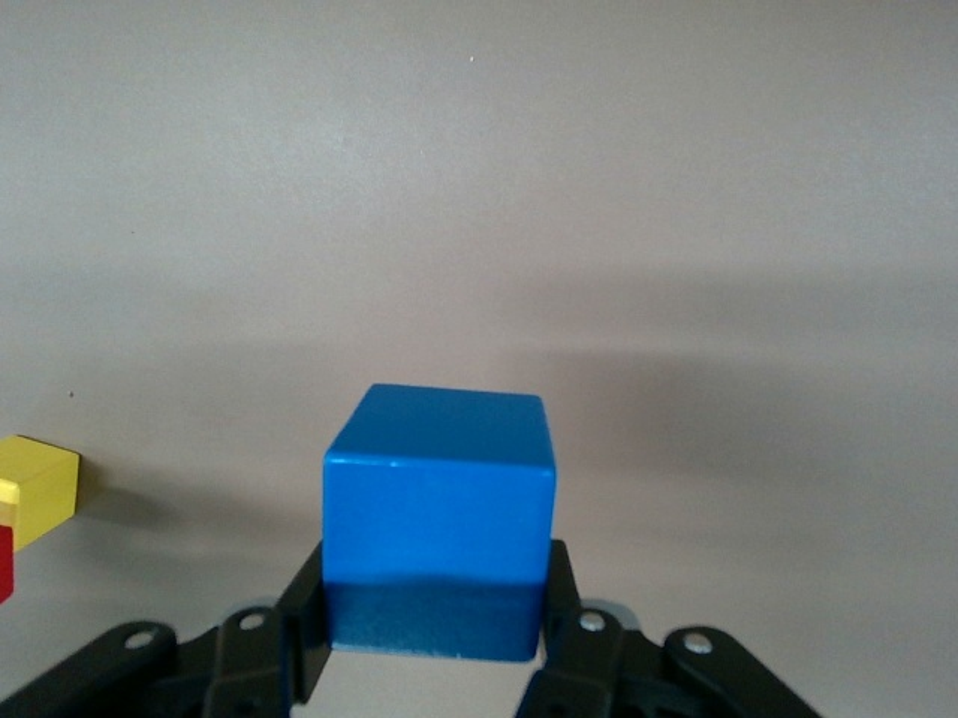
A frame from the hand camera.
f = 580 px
<question>Where, left or right, would the red block at pixel (5, 530) be in a left-right mirrored copy of the picture?</question>
<answer>Right</answer>
<question>If the red block at pixel (5, 530) and the blue block at pixel (437, 474) were packed into a tray keeping their left-to-right order from the photo, which end would the red block at pixel (5, 530) go in, left or right?</question>
<answer>Left</answer>
<question>If the blue block at pixel (437, 474) were moved slightly leftward in the frame, would it get farther from the yellow cube at pixel (38, 471) in the image?</question>
<answer>No</answer>
<question>If the arm drove the camera straight at either of the blue block at pixel (437, 474) or the red block at pixel (5, 530) at the same speed, which would leave more time to stop before impact?</question>
<answer>The red block</answer>
